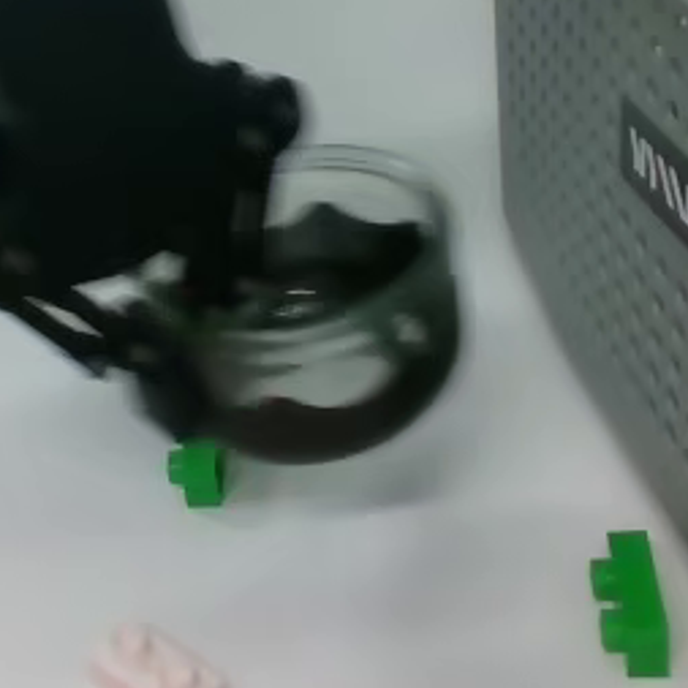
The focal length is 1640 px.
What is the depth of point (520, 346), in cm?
47.4
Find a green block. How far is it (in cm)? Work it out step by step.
Position in the image: (626, 580)
Edges: (617, 533), (642, 675)
Size in pixels = √((642 - 617)² + (675 - 533)²) = 144 px
Physical size ≈ 3.2 cm
Distance = focal length × physical size / size in pixels = 1640 × 3.2 / 144 = 36.4 cm
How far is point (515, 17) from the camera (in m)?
0.446
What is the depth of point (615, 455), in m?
0.433
